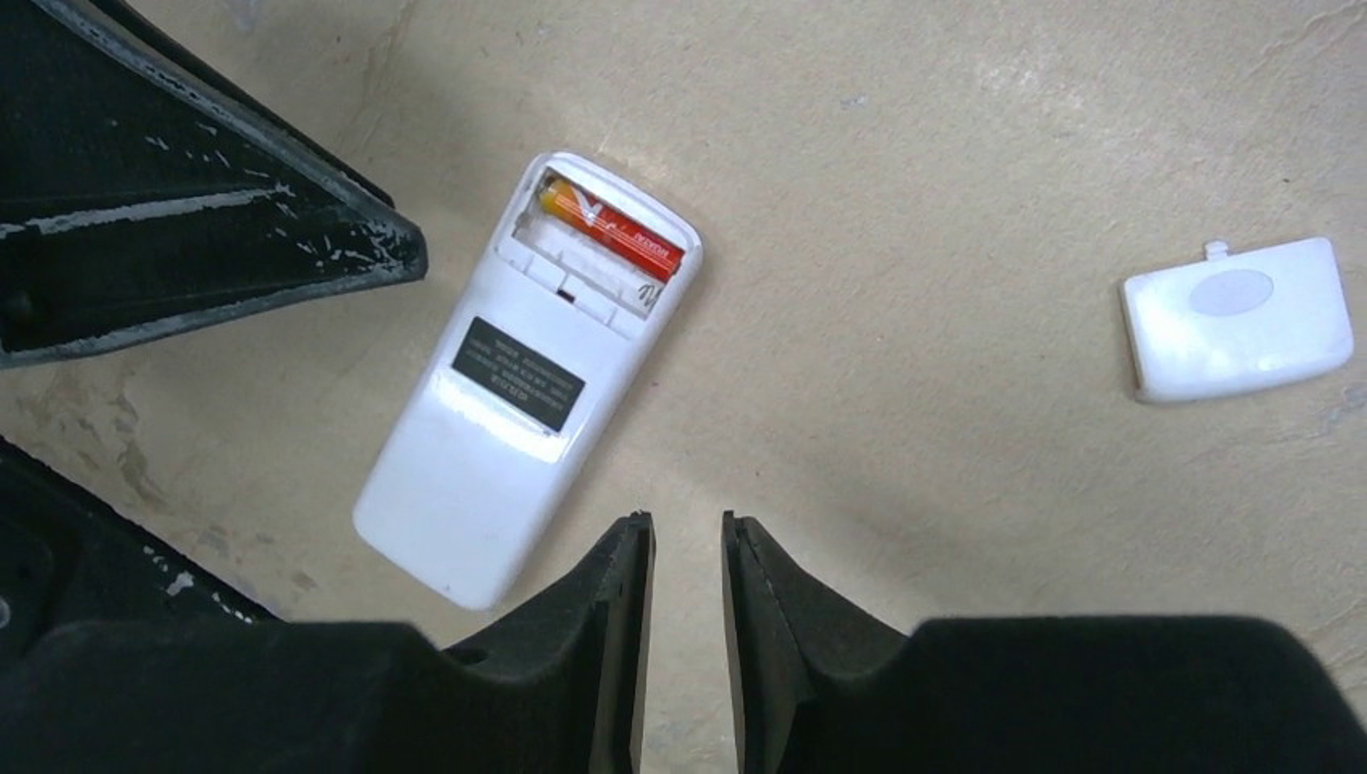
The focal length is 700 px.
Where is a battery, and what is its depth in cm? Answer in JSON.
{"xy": [566, 202], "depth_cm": 19.1}
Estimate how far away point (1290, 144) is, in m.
0.174
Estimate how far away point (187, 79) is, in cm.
12.5
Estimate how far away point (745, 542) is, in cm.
12.3
